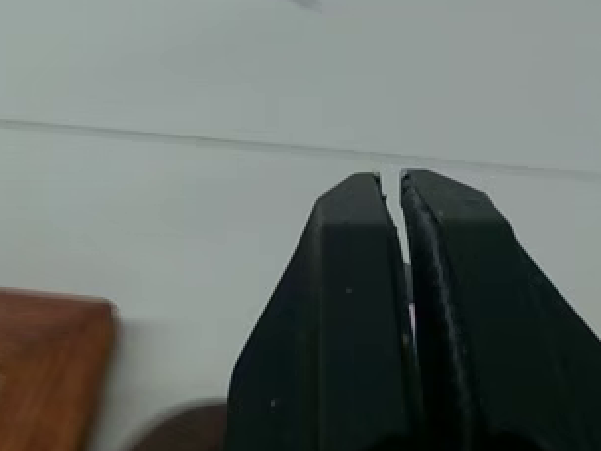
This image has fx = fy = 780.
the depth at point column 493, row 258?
7.4 cm

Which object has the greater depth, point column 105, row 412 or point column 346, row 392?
Point column 105, row 412

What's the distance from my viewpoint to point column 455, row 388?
6.6 cm

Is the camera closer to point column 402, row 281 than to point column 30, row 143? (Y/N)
Y

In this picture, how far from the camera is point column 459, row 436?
6.5 cm

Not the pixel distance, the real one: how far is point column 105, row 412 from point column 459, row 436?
12.1 cm

